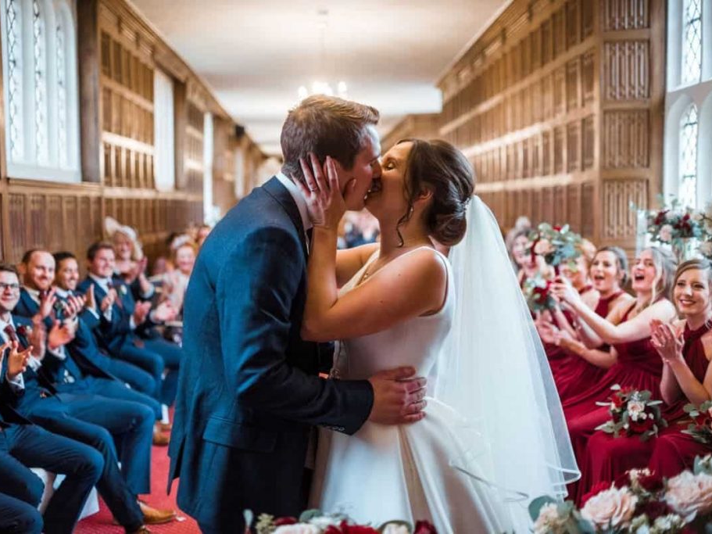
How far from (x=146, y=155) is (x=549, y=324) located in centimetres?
661

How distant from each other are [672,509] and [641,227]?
4.58 meters

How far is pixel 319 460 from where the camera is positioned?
7.67 feet

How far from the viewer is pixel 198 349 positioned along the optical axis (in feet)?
7.08

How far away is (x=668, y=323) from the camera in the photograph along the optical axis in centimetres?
402

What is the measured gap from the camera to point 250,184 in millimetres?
29753

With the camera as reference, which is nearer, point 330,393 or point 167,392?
point 330,393

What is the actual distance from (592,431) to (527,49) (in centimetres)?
553

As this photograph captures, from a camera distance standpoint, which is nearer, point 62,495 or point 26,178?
point 62,495

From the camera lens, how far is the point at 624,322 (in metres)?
4.44

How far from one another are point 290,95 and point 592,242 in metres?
10.5

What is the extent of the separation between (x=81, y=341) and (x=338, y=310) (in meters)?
3.22

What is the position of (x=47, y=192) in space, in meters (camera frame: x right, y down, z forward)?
(-2.19, -0.53, 6.22)

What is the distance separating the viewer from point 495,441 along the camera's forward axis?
2.53 m

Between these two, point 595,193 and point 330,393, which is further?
point 595,193

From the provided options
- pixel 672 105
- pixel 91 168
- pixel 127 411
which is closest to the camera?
pixel 127 411

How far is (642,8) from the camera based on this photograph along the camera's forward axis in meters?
6.11

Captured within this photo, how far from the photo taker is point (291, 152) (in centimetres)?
211

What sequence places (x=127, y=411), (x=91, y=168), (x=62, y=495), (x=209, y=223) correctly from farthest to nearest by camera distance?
(x=209, y=223), (x=91, y=168), (x=127, y=411), (x=62, y=495)

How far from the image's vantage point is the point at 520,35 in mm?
8836

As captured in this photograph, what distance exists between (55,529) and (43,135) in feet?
13.5

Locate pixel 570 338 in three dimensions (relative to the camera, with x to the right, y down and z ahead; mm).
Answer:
(1132, 380, 4701)

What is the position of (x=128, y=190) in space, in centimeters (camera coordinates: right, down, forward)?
(-238, -80, 922)
